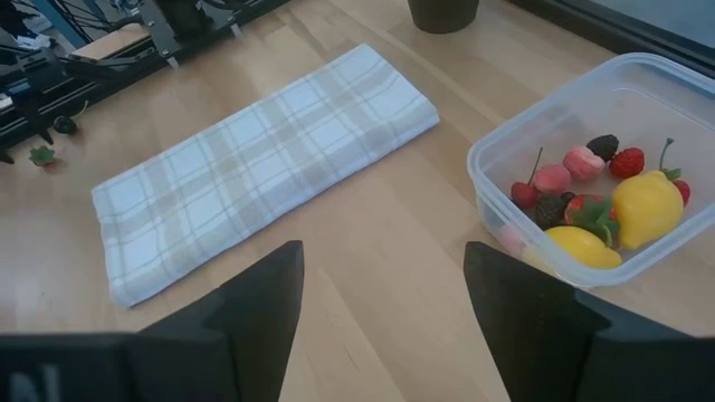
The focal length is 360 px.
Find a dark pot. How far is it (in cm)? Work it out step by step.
Pixel: (453, 18)
Edge pixels: (412, 16), (475, 16)
Span in pixels = 475 - 412 = 63 px
Physical span ≈ 8.0 cm
Distance from the camera = focal length * physical span / span in pixels = 360 * 8.0 / 63 = 45.7 cm
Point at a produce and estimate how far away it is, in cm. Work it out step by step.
Pixel: (584, 165)
Edge pixels: (571, 175), (593, 153)
Span in pixels = sqrt((593 - 571)^2 + (175 - 153)^2) = 31 px
Physical span ≈ 2.5 cm
Distance from the camera = focal length * physical span / span in pixels = 360 * 2.5 / 31 = 29.0 cm
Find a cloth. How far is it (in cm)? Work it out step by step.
Pixel: (184, 206)
Edge pixels: (105, 253), (400, 75)
Span in pixels = sqrt((400 - 105)^2 + (253 - 75)^2) = 345 px
Physical span ≈ 35.7 cm
Distance from the camera = focal length * physical span / span in pixels = 360 * 35.7 / 345 = 37.3 cm
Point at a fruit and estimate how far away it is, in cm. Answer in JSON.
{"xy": [627, 165], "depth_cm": 29.5}
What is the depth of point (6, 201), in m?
0.462
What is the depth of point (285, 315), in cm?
8.2
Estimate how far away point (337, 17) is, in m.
0.541
